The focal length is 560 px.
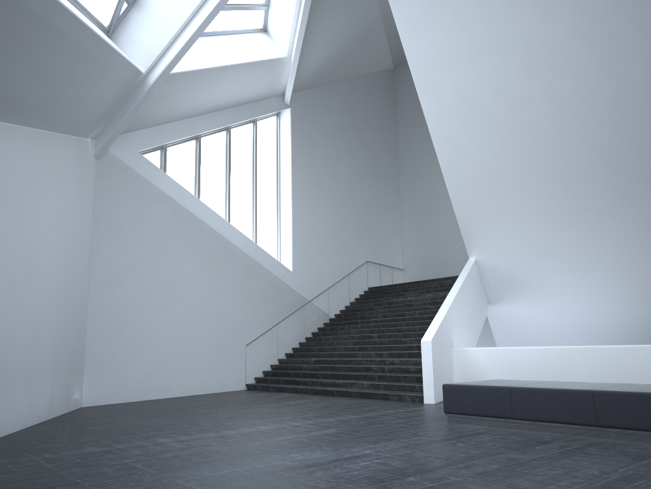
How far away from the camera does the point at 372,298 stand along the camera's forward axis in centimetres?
2152

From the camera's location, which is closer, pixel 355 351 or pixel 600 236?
pixel 600 236

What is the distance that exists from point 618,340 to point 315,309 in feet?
31.2

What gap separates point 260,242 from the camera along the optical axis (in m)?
18.8

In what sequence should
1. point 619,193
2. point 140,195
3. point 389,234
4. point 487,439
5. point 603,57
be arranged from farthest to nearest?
point 389,234, point 140,195, point 619,193, point 603,57, point 487,439

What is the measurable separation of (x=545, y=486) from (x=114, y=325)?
1075 cm

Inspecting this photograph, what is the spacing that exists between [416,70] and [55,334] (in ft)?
30.7

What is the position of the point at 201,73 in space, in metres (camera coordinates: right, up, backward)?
(-3.08, 4.25, -14.04)

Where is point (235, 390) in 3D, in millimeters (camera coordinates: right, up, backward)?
(-2569, -4167, -16100)

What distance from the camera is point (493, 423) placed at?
7.99m

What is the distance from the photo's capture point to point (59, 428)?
8734 mm

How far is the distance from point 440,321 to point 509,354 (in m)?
1.59

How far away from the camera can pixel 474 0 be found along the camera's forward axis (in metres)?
10.7

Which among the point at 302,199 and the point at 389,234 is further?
the point at 389,234

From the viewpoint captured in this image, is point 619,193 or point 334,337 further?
point 334,337

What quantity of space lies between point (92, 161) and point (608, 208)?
11.6 metres

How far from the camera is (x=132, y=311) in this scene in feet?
44.3

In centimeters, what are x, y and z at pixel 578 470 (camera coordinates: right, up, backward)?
(231, -206, -515)

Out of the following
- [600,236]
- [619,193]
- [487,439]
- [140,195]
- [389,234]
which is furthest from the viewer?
[389,234]

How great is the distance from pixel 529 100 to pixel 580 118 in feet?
3.45

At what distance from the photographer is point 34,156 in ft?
30.4

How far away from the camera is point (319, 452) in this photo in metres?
6.32

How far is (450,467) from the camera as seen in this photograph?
5390 mm
